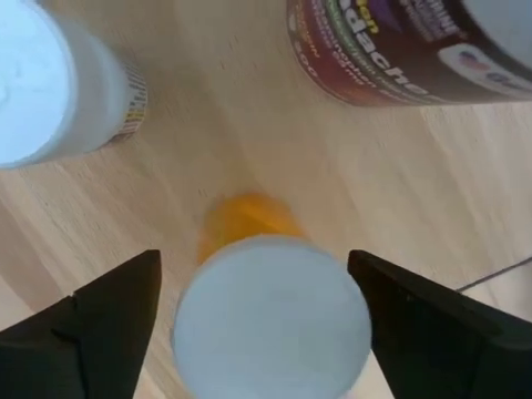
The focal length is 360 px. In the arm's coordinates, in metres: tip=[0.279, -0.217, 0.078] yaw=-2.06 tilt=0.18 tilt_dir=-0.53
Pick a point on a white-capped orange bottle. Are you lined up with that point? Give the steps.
White-capped orange bottle: at (267, 321)
Spot straight below the gripper: (258, 262)
Error right in the image ≈ -0.001 m
Error up in the image ≈ -0.002 m
Image right, in the arm's axes = (cos(yaw), sin(yaw)) = (cos(-2.06), sin(-2.06)) = (-0.470, -0.883)
Image up, in the arm's axes = (-sin(yaw), cos(yaw)) = (0.883, -0.470)
Move = error right × image right + error up × image up = -0.001 × (-0.470, -0.883) + (-0.002) × (0.883, -0.470) = (-0.001, 0.002) m
New position = tip + move = (0.279, -0.217) + (-0.001, 0.002) = (0.278, -0.215) m
Length of the move = √((-0.001)² + 0.002²) = 0.002 m
Lined up (within 0.02 m)? 0.002 < 0.02, so yes
